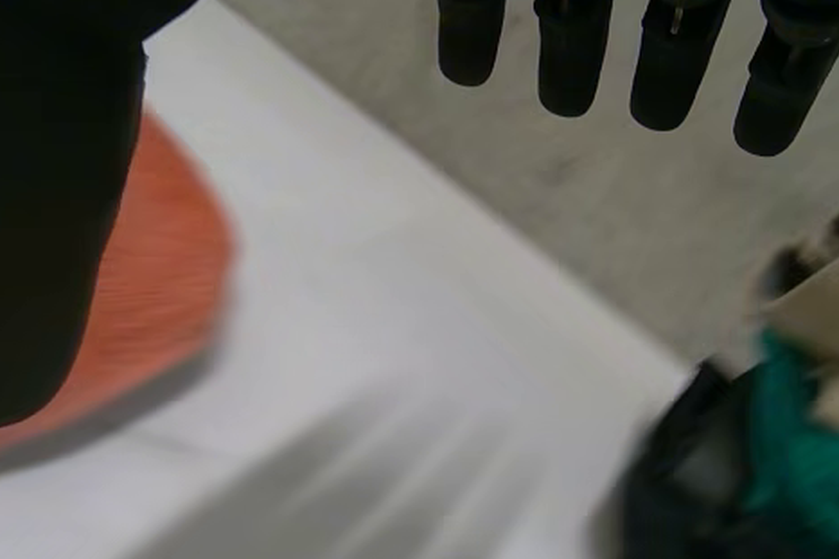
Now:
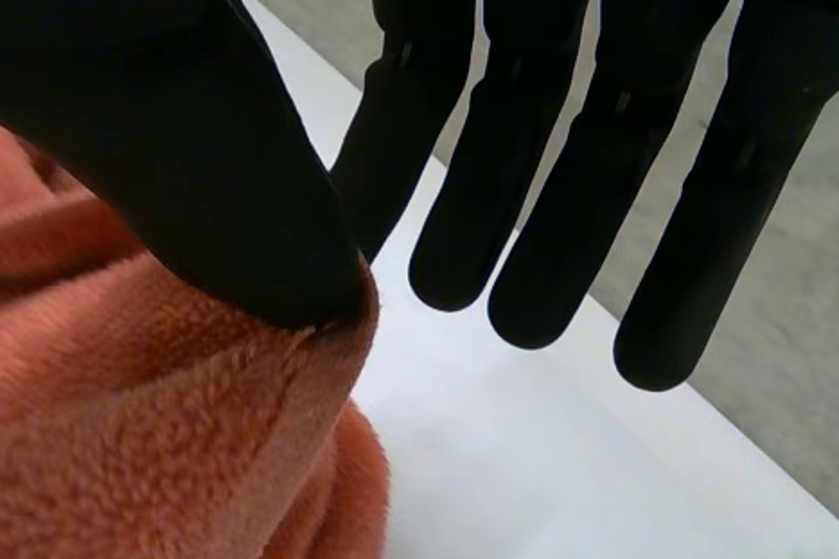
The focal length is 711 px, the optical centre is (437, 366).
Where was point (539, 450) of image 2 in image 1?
[412, 297]
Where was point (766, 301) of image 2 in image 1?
[619, 185]
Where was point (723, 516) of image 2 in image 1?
[582, 361]
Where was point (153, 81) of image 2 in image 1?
on the gripper
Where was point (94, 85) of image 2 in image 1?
on the gripper
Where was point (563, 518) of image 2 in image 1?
[432, 345]
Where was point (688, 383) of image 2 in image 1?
[559, 267]
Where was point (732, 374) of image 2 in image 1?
[595, 255]
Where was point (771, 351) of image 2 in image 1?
[627, 231]
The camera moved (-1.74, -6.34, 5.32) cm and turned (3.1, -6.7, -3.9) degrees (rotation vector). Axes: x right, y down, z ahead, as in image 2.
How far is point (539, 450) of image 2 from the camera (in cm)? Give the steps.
Match in image 1: (412, 297)
Lens distortion: small
Without the rotation = (412, 297) rotated by (-3.1, 6.7, 3.9) degrees = (499, 337)
Disparity in y = 337 - 450 = -113 px
Pixels from centre = 337 - 366 = -29 px
Depth = (focal length * move down - pixels from centre * move ahead) / disparity = (711 * (-6.34) - (-29) * 5.32) / (-113) = (-4507.74 - (-154.28)) / (-113) = -4353.46 / (-113) = 38.5 cm
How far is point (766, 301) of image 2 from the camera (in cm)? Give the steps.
Match in image 1: (619, 185)
Lens distortion: small
Without the rotation = (619, 185) rotated by (-3.1, 6.7, 3.9) degrees = (719, 235)
Disparity in y = 235 - 301 = -66 px
Pixels from centre = 235 - 366 = -131 px
Depth = (focal length * move down - pixels from centre * move ahead) / disparity = (711 * (-6.34) - (-131) * 5.32) / (-66) = (-4507.74 - (-696.92)) / (-66) = -3810.82 / (-66) = 57.7 cm
